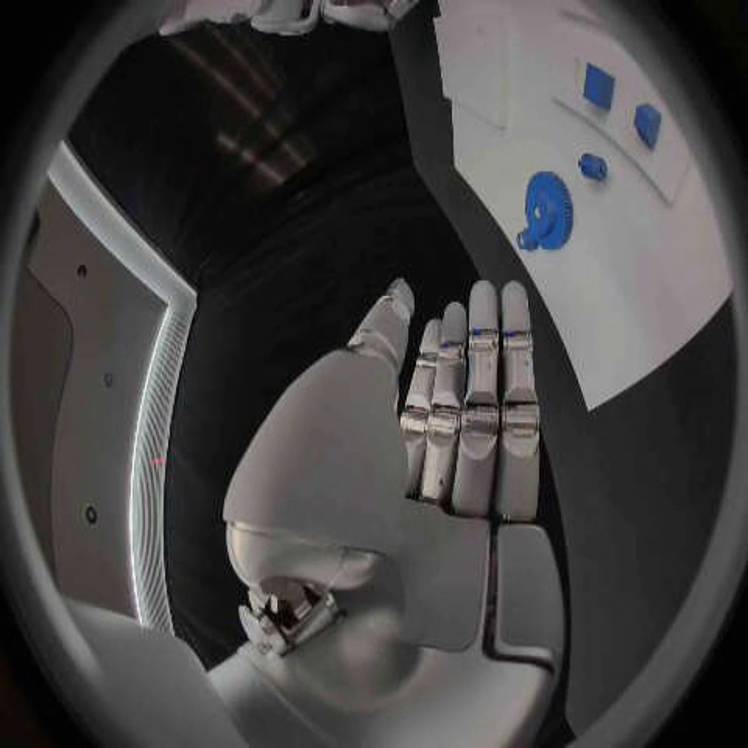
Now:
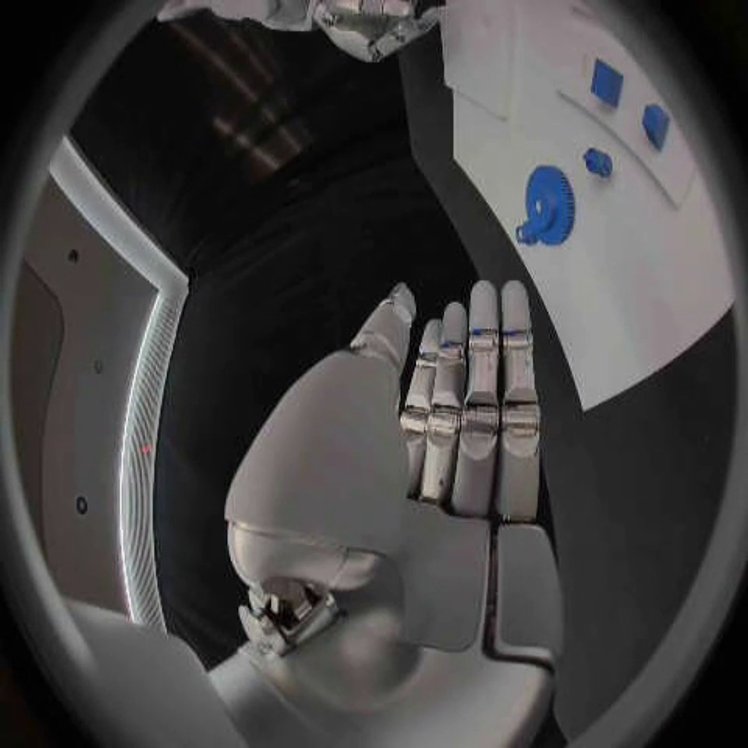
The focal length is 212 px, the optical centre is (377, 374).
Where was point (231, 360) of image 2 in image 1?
[240, 372]
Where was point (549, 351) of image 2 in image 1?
[550, 351]
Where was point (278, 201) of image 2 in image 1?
[283, 215]
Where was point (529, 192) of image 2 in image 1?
[528, 198]
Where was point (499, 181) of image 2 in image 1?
[498, 188]
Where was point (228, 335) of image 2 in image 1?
[237, 348]
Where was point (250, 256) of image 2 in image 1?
[257, 269]
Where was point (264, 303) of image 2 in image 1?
[272, 315]
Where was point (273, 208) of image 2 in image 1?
[279, 221]
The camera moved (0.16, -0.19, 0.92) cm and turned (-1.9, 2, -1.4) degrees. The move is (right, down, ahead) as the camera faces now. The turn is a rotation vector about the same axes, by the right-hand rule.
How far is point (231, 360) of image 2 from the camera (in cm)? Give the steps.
Match in image 1: (240, 372)
Lens distortion: too large to triangulate
Estimated depth ~ 88.0 cm
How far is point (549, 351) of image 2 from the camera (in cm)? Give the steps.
Match in image 1: (550, 351)
Lens distortion: too large to triangulate
Estimated depth ~ 21.6 cm
